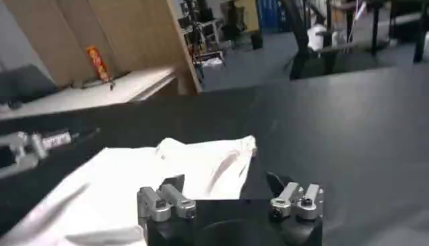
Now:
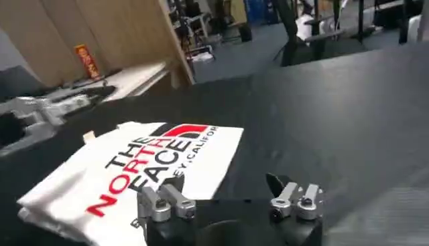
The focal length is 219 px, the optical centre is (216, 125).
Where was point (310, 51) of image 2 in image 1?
[320, 63]
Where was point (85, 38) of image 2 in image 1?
[97, 40]
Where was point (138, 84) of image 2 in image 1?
[144, 88]
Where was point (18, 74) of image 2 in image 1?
[30, 73]
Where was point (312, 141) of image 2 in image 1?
[312, 162]
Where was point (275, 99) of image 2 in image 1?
[278, 114]
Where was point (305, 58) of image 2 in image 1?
[315, 69]
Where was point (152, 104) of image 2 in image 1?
[155, 110]
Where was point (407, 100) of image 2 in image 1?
[416, 125]
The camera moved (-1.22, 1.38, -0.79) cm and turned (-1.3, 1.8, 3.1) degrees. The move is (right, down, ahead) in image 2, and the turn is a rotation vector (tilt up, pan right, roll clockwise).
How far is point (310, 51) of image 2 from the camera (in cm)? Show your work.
In image 1: (320, 63)
Lens distortion: small
With the camera's turn undone = (320, 63) rotated by (1.3, -1.8, -3.1) degrees = (309, 53)
Parallax in y = 53 − 51 = 2 px, too small to triangulate
Depth by eye ≈ 142.2 cm
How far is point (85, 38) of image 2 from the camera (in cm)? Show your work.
In image 1: (97, 40)
Lens distortion: small
With the camera's turn undone = (97, 40) rotated by (1.3, -1.8, -3.1) degrees = (82, 40)
Parallax in x = 82 − 85 = -3 px, too small to triangulate
Depth by eye ≈ 151.3 cm
